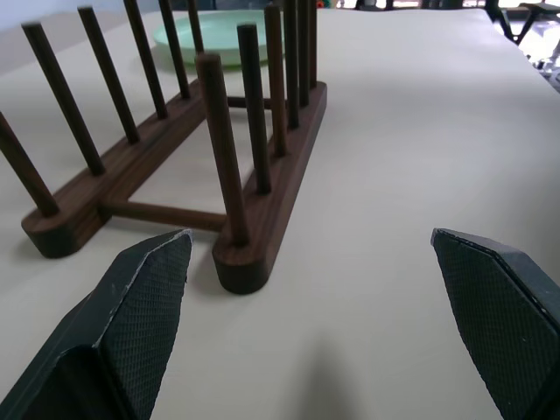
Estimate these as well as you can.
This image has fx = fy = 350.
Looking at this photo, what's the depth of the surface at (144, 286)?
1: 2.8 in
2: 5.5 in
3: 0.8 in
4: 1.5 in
1: 2.8 in

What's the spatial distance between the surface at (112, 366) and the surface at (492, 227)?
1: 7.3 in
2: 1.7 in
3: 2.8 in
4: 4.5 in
1: 7.3 in

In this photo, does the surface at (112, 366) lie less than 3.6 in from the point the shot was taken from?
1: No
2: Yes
2: Yes

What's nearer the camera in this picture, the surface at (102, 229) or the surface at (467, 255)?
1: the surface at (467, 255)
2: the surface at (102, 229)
1: the surface at (467, 255)

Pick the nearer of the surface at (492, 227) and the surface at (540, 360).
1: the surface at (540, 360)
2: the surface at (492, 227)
1: the surface at (540, 360)

